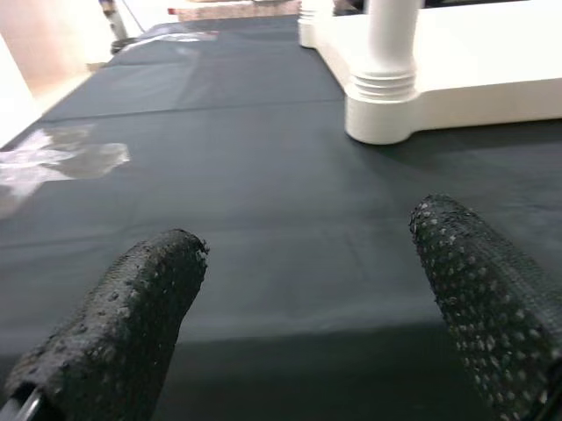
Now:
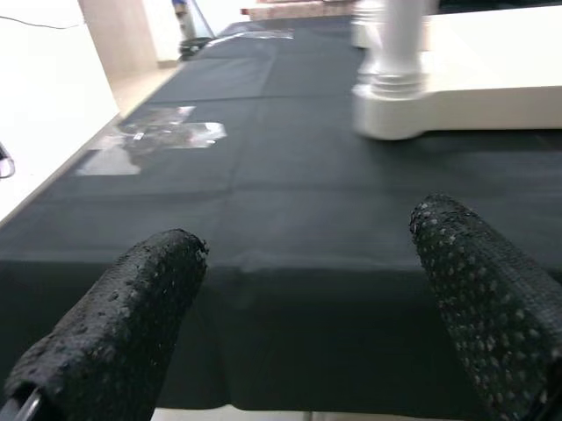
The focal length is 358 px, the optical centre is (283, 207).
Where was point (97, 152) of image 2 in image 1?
out of view
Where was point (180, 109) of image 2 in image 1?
[79, 127]
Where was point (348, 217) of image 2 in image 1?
[260, 265]
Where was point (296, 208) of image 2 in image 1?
hidden
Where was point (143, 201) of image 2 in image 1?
[5, 258]
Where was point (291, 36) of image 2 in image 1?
[215, 39]
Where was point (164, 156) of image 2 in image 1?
[47, 191]
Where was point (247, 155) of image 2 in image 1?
[149, 186]
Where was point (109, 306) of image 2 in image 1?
on the gripper
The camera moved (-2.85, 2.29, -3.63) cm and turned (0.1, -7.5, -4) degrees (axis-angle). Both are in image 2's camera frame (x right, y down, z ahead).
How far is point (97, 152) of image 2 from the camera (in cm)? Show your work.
In image 1: out of view, so can't triangulate
Depth by eye ~ 32.2 cm
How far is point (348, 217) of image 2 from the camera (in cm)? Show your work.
In image 1: (260, 265)
Lens distortion: small
With the camera's turn undone = (260, 265) rotated by (-0.1, 7.5, 4) degrees = (303, 266)
Disparity in y = 266 - 217 = 49 px
Pixels from centre = 266 - 207 = 59 px
Depth = (focal length * move down - pixels from centre * move ahead) / disparity = (358 * 2.29 - 59 * (-3.63)) / 49 = (819.82 - (-214.17)) / 49 = 1033.99 / 49 = 21.1 cm
